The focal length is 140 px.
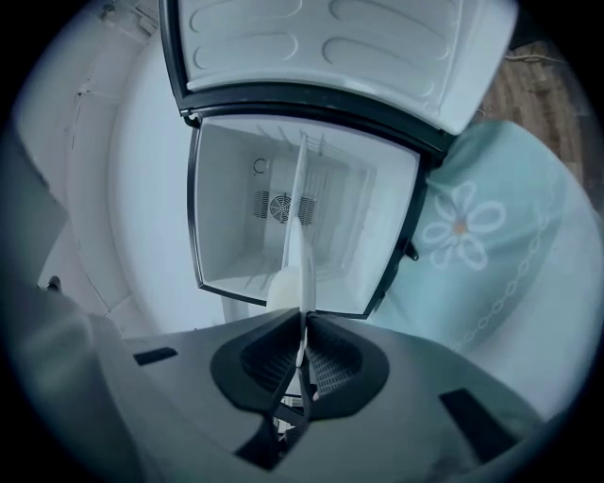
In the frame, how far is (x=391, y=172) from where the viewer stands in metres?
0.26

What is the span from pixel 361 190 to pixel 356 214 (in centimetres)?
7.6

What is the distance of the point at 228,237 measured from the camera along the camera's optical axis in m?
0.38

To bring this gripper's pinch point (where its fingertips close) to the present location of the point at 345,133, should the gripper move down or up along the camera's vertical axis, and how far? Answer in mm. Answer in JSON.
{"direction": "up", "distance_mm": 228}

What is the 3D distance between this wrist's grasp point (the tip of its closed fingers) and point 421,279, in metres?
0.24

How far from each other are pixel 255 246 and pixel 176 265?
2.903 feet

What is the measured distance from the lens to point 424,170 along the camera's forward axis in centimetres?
20.1

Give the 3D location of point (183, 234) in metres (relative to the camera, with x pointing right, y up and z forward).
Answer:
(-0.778, 0.030, 0.776)

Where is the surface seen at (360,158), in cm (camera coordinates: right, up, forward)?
(13.8, 19.4, 30.1)

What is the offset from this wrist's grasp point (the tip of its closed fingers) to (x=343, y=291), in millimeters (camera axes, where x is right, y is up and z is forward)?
(121, -90, 263)

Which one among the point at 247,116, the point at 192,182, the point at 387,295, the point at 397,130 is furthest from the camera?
the point at 387,295

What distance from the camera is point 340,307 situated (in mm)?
315

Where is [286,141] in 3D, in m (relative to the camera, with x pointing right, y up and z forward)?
(-0.036, 0.220, 0.285)

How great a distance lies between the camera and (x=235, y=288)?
0.31m

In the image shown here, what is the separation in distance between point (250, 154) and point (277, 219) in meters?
0.22

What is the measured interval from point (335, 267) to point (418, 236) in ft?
0.97

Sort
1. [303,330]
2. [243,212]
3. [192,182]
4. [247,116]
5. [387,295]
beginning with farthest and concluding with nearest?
[243,212] → [387,295] → [192,182] → [247,116] → [303,330]

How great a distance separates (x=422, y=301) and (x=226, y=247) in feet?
1.53

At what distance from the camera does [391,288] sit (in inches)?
11.35

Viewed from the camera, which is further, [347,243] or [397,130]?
[347,243]

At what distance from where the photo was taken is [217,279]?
323 millimetres

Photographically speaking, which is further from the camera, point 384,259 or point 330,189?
point 330,189

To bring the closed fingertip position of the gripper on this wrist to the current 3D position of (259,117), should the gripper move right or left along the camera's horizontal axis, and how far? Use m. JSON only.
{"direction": "left", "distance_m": 0.064}

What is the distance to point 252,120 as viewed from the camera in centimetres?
19.4

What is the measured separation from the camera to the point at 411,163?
205mm

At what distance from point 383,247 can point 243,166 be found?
41.5 centimetres

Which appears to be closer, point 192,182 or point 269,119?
point 269,119
